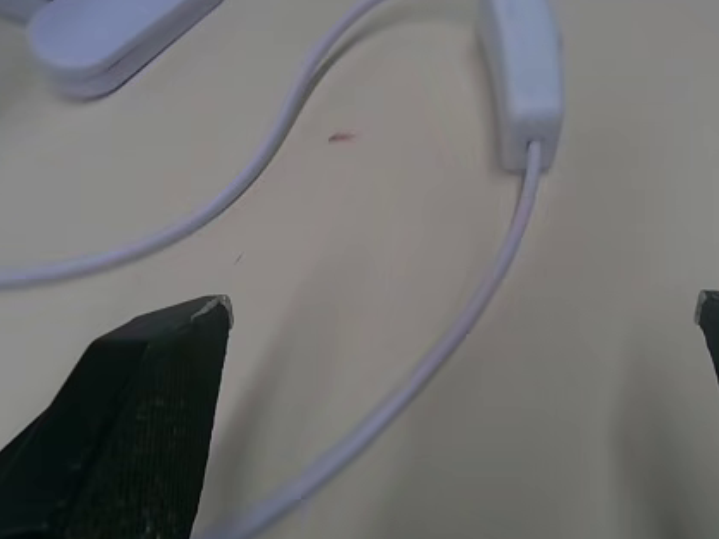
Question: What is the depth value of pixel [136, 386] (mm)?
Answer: Roughly 73 millimetres

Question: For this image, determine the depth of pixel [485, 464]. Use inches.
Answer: Roughly 5.2 inches

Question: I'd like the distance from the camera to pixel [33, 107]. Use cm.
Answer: Roughly 21.6 centimetres

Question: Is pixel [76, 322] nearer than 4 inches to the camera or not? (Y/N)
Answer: N

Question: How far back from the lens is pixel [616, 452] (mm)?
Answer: Roughly 127 millimetres

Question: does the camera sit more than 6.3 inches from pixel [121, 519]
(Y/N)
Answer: N

